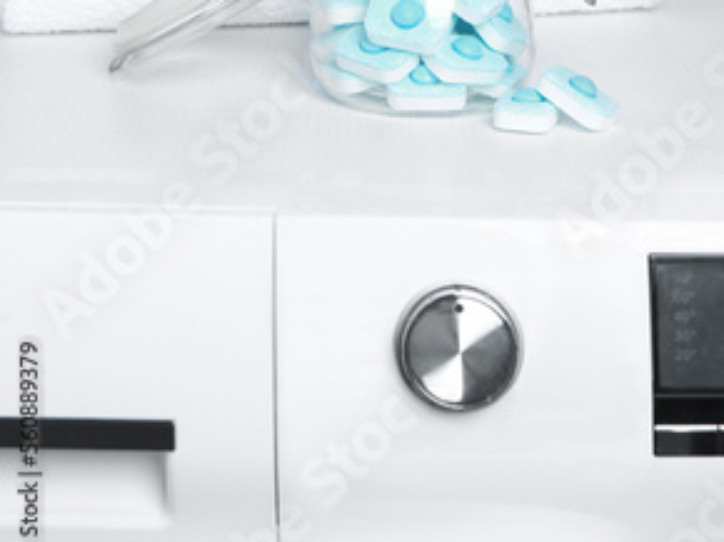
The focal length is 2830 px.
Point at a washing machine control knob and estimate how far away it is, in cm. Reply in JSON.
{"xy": [458, 348], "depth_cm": 126.6}
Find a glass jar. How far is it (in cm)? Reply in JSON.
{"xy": [390, 1], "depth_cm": 139.7}
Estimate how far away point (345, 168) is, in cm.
132.4
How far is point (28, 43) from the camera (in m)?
1.533
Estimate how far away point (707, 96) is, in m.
1.433
